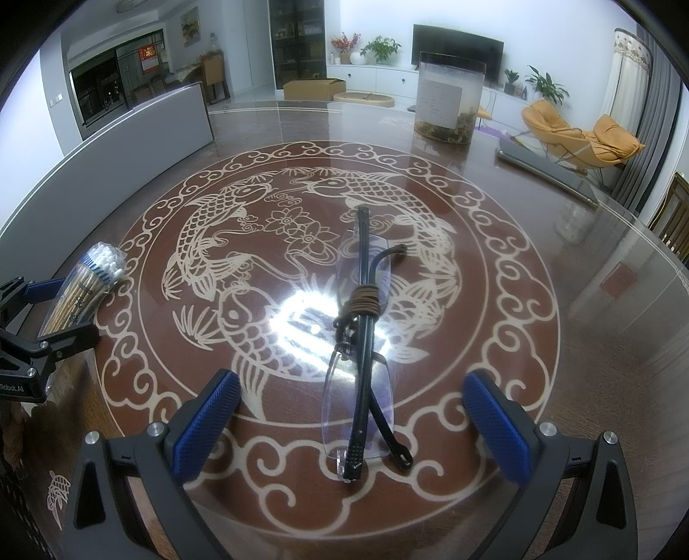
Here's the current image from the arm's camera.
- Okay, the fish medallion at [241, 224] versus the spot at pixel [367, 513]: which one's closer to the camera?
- The spot at pixel [367, 513]
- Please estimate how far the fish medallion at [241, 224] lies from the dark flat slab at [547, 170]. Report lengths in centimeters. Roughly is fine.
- 37 cm
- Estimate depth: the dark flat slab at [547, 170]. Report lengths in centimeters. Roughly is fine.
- 25 cm
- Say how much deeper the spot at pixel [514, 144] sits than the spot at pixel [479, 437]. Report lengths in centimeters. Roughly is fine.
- 20 cm
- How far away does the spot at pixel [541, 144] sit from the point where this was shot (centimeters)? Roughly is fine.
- 116 cm
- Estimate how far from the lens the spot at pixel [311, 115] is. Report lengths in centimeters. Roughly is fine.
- 35 cm
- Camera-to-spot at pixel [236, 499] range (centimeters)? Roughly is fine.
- 7 cm
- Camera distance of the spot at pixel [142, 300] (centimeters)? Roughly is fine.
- 13 cm
